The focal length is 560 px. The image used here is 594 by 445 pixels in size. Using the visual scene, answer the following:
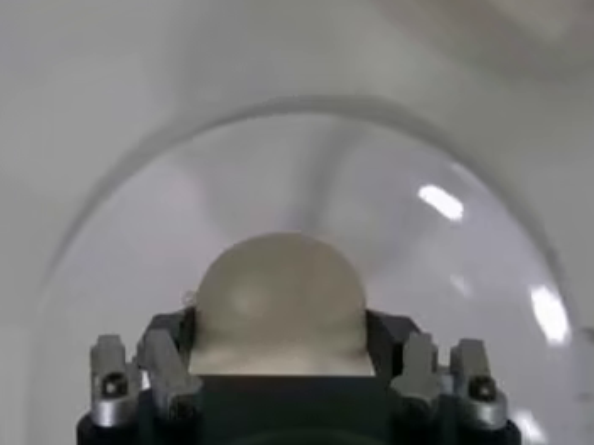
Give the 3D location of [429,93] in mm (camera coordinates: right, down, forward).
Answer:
(84, -83, 361)

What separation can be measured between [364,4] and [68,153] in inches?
8.23

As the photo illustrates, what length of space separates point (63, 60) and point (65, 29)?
0.75 inches

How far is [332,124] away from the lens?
12.96 inches

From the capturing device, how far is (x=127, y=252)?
318 millimetres

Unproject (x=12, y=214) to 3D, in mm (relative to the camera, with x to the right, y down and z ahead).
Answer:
(-167, -5, 313)

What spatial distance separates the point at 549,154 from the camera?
0.37 meters

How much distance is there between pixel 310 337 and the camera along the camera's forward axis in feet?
0.76

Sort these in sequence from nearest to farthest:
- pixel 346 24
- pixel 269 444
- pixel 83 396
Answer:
1. pixel 269 444
2. pixel 83 396
3. pixel 346 24

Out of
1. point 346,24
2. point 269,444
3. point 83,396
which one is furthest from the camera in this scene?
point 346,24

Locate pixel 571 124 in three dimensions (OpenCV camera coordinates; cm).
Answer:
(18.0, -6.5, 37.7)

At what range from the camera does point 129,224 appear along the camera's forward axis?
314 mm

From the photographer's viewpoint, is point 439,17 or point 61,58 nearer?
point 61,58

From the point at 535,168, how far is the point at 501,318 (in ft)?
0.33

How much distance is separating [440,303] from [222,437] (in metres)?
0.24

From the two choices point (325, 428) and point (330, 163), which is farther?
point (330, 163)

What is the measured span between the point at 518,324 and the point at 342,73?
0.19 meters

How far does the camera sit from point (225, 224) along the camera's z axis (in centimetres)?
33.0

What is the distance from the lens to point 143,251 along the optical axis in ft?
1.05

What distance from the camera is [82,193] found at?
0.32 m

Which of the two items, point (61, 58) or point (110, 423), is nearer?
point (110, 423)

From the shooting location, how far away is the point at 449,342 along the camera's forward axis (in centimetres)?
35.2

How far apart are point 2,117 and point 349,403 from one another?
269 mm
